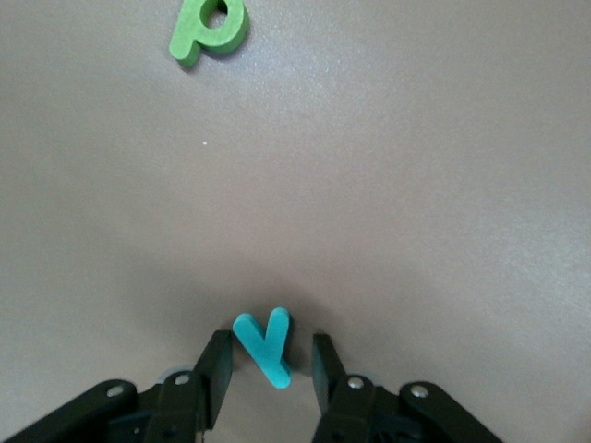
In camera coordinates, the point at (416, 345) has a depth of 15.4 centimeters.
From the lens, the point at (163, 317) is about 15.8 centimeters away.
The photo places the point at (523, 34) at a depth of 14.1 centimeters.
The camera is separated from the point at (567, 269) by 14.9 centimeters.
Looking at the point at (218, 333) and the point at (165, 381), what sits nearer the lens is the point at (165, 381).
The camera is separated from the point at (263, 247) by 15.3 centimeters.
